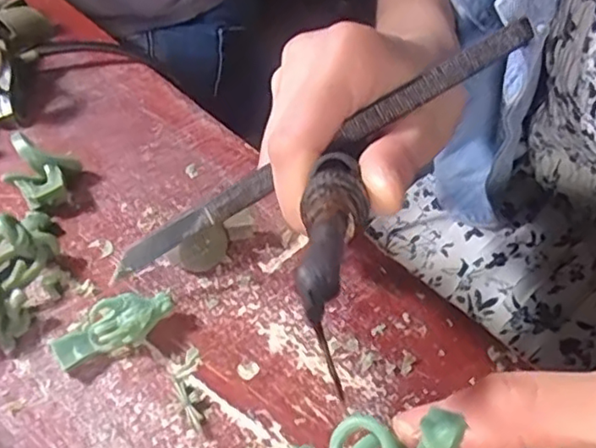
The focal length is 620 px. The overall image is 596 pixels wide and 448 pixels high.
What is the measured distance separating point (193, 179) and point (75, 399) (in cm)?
10.2

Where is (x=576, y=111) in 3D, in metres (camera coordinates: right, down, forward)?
(0.113, -0.046, 0.249)

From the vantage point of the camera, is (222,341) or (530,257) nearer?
(222,341)

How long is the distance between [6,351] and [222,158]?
0.12m

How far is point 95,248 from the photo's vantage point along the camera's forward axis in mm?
233

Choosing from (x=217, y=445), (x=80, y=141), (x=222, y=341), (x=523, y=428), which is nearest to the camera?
(x=523, y=428)

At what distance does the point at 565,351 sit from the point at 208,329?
0.654 feet

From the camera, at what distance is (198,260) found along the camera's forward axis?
0.22m

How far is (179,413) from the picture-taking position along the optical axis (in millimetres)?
189

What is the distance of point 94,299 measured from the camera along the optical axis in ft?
0.72

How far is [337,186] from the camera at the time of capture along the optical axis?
0.17 m

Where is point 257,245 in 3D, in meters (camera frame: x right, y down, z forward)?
(-0.015, 0.008, 0.236)

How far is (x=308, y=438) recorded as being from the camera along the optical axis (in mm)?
185

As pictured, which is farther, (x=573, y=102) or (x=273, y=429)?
(x=573, y=102)

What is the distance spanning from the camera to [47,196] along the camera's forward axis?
0.24 metres

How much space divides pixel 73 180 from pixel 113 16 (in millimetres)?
391

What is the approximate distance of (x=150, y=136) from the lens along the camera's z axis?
28.0 centimetres

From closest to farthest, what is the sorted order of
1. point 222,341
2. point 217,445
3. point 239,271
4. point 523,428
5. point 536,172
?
point 523,428
point 217,445
point 222,341
point 239,271
point 536,172

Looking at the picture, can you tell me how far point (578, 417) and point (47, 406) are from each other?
15.0 centimetres

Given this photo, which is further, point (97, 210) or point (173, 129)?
point (173, 129)

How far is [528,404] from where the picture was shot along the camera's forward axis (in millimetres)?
130

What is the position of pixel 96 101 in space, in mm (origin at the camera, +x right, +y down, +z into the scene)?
(-96, -58, 297)

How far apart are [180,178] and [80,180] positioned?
4.1cm
